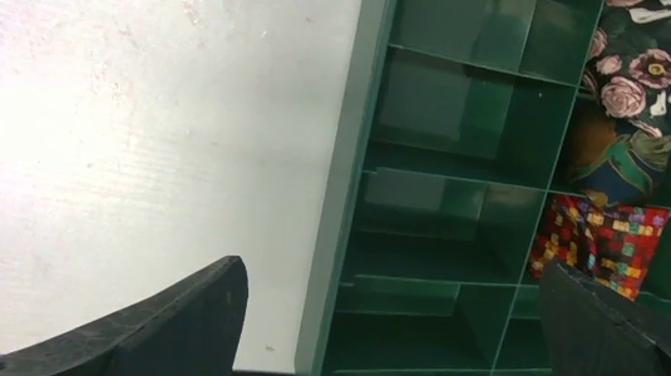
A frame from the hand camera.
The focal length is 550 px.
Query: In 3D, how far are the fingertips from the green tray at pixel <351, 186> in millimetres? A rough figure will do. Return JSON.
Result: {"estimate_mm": 116}
